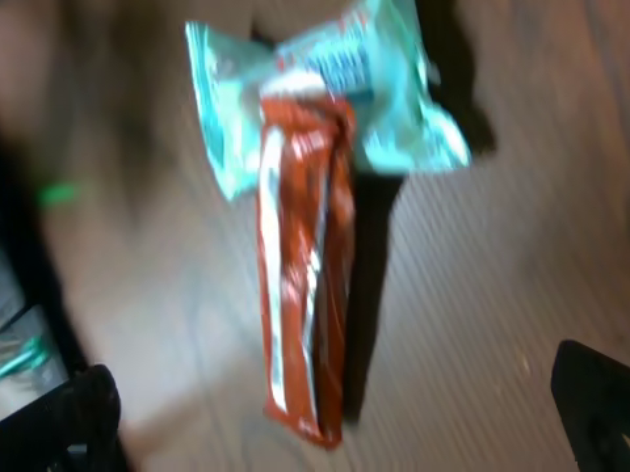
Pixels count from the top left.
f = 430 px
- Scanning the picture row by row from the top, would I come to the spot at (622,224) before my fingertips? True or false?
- true
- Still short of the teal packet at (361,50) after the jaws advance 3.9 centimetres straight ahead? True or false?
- true
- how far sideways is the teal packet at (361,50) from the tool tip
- right 1.4 centimetres
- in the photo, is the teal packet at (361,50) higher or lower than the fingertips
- higher
